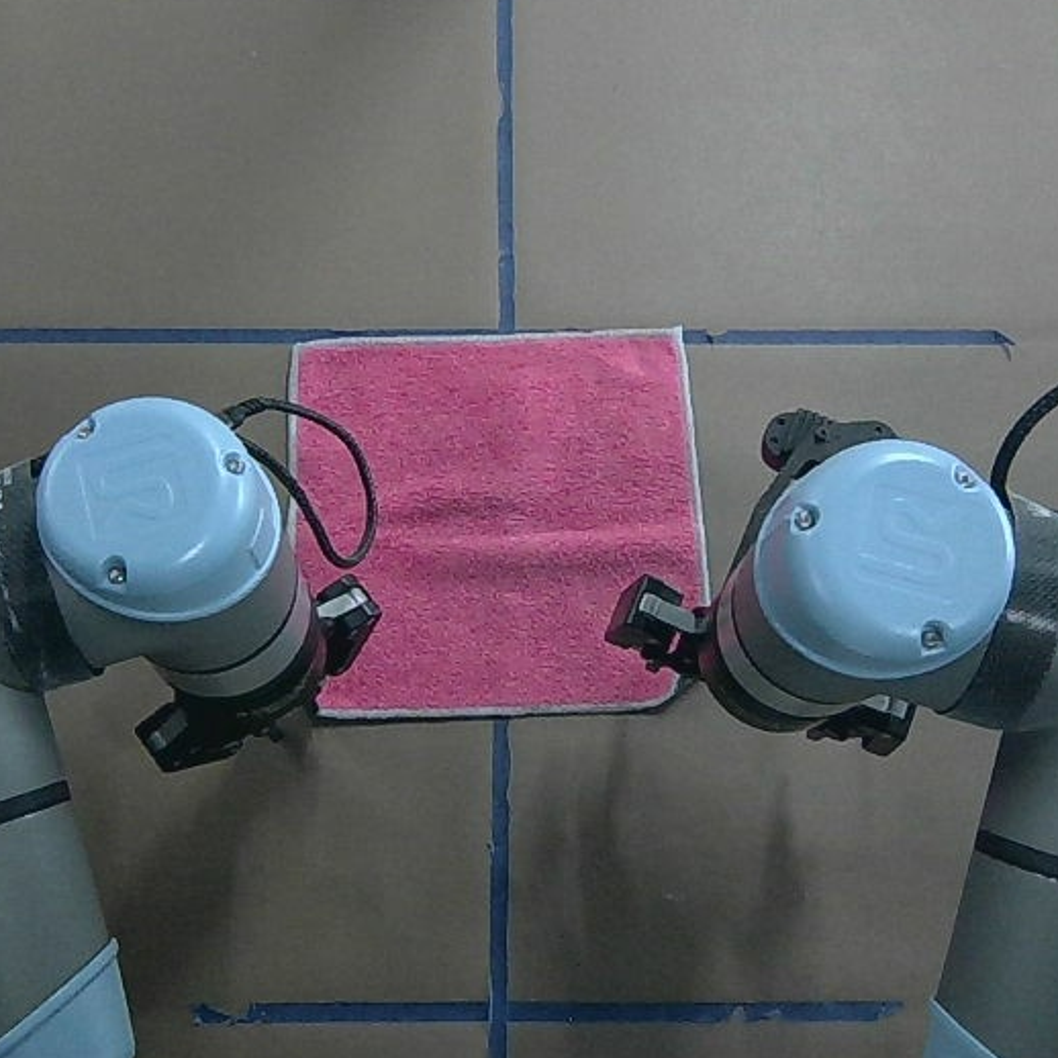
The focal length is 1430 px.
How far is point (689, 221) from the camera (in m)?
0.93
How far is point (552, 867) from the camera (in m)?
0.79
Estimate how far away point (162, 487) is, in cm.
48.3
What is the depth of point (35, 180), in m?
0.94
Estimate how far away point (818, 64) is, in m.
0.97
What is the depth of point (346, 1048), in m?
0.75
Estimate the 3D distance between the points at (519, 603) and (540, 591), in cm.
1.4
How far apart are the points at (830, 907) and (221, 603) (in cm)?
42.4
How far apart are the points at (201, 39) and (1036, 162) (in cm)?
56.9
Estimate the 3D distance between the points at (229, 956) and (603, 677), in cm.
25.4
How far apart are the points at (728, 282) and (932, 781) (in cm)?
33.2
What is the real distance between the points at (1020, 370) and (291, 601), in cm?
52.8
